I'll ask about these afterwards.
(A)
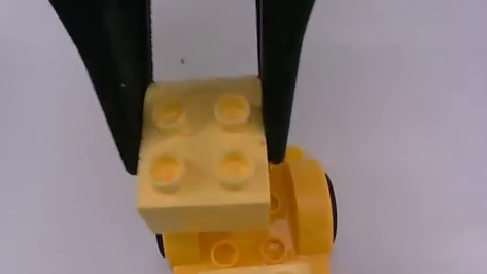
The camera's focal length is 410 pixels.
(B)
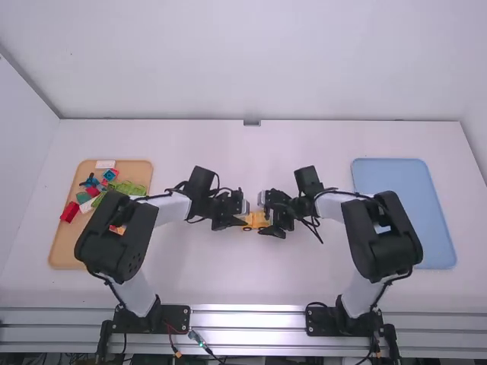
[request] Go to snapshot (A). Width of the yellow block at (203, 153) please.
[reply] Probably around 3.1cm.
